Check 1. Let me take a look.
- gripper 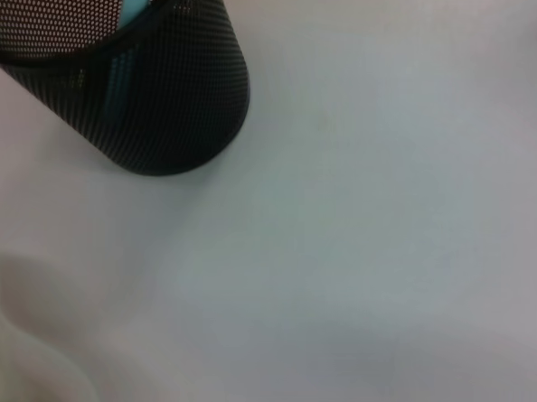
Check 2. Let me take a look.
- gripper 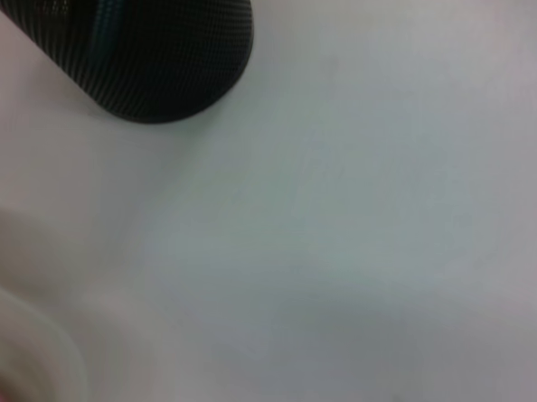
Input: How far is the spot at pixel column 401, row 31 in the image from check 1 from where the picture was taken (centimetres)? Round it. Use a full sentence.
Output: Along the camera's viewing axis, the spot at pixel column 401, row 31 in the image from check 1 is 25 cm out.
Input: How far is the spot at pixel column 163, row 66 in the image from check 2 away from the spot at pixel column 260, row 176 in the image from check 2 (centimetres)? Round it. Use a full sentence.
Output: A straight line from the spot at pixel column 163, row 66 in the image from check 2 to the spot at pixel column 260, row 176 in the image from check 2 would be 6 cm long.
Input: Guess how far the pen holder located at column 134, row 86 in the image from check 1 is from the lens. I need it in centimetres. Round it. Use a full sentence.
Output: The camera is separated from the pen holder located at column 134, row 86 in the image from check 1 by 18 cm.
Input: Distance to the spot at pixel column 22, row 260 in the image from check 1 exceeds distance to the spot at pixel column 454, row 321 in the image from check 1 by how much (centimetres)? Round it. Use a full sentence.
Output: The camera's distance to the spot at pixel column 22, row 260 in the image from check 1 is greater than its distance to the spot at pixel column 454, row 321 in the image from check 1 by 3 cm.
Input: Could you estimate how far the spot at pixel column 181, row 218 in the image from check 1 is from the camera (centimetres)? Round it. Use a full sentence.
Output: The distance between the lens and the spot at pixel column 181, row 218 in the image from check 1 is 24 cm.
